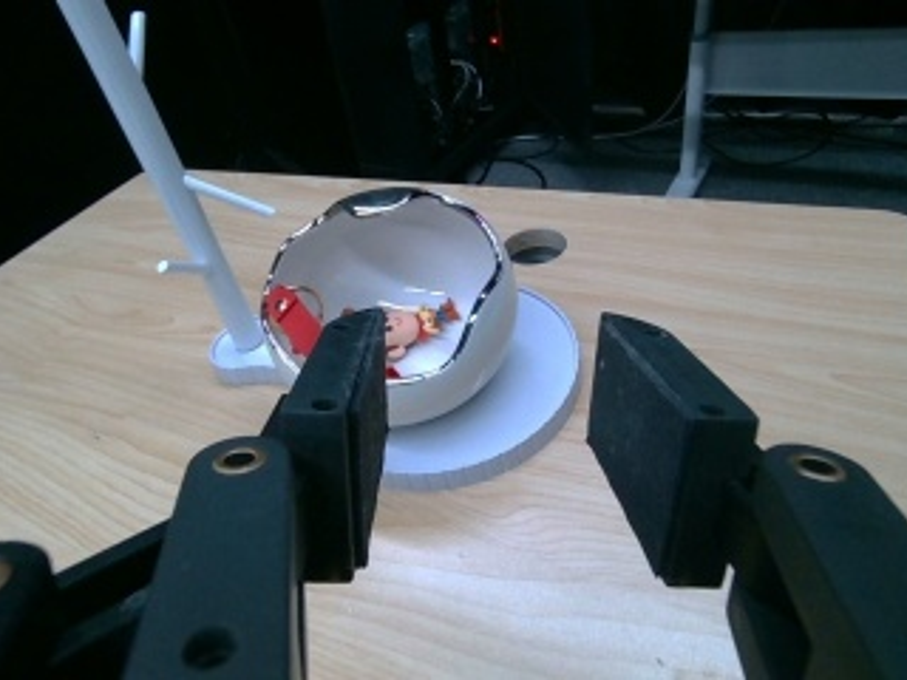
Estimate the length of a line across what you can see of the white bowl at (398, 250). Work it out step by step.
Real span ≈ 13.9 cm
Edge pixels: (281, 244), (506, 353)
Span in pixels = √((506 − 281)² + (353 − 244)²) = 250 px
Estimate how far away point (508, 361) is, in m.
0.367
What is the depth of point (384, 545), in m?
0.307
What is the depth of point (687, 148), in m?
1.584
